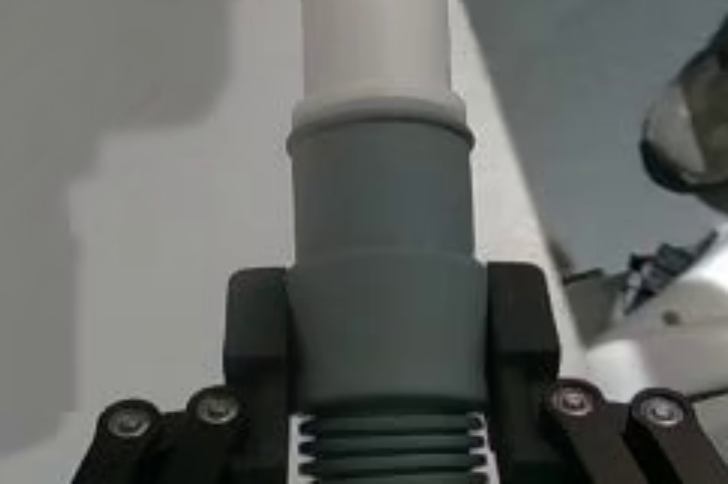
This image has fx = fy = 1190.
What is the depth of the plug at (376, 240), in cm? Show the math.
True span ≈ 2.6 cm
Edges: (295, 241), (472, 239)
Span in pixels = sqrt((472 - 295)^2 + (241 - 239)^2) = 177 px
Depth = focal length * true span / span in pixels = 1190 * 2.6 / 177 = 17.5 cm
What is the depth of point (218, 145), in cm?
29.1
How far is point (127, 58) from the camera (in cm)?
29.8
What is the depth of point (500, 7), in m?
1.26
